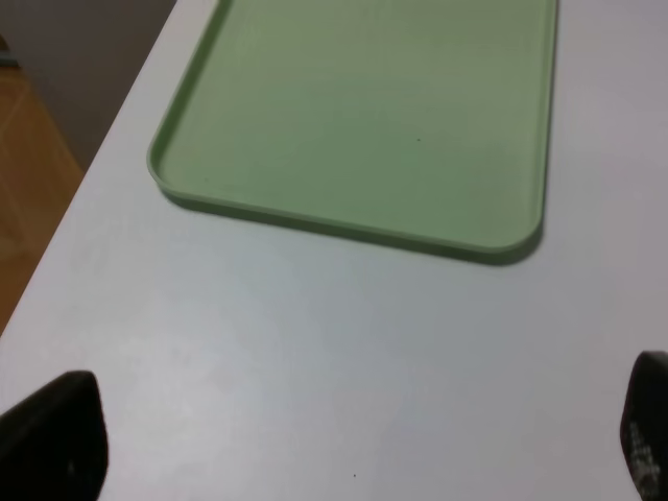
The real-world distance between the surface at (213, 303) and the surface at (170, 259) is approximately 4.3 cm.
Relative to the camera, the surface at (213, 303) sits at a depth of 38.4 cm.
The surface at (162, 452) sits 33.9 cm from the camera.
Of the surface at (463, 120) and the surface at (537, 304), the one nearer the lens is the surface at (537, 304).
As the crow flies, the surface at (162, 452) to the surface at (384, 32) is 34.7 cm.
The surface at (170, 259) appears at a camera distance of 40.1 cm.
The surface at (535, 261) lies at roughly 39.6 cm from the camera.
